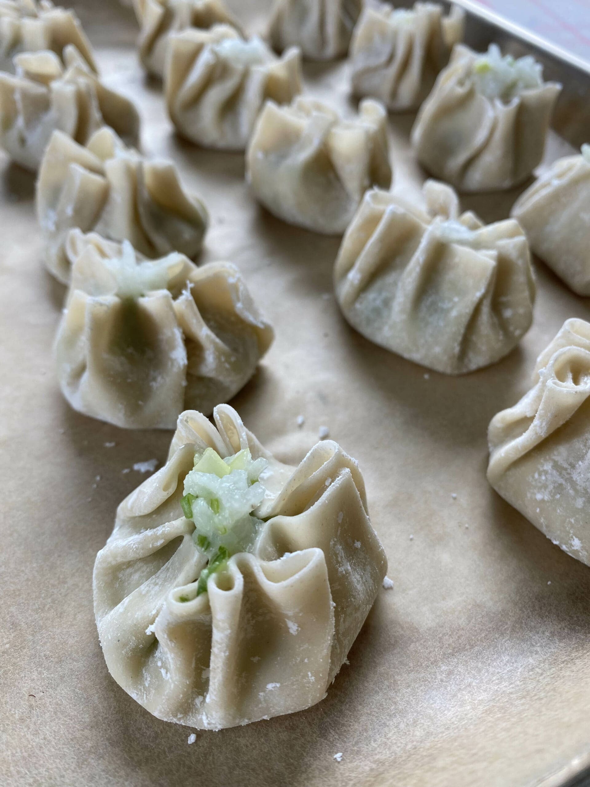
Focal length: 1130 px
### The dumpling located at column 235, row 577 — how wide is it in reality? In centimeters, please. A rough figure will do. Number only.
5

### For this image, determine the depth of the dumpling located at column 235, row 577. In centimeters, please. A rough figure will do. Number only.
16

